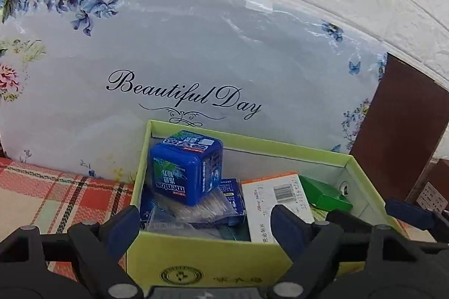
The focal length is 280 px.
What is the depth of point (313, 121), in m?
0.328
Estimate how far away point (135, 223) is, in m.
0.123
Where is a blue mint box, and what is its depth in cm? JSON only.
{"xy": [186, 162], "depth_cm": 24.9}
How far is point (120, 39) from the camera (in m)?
0.261
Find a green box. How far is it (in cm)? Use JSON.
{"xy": [157, 259], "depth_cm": 19.8}
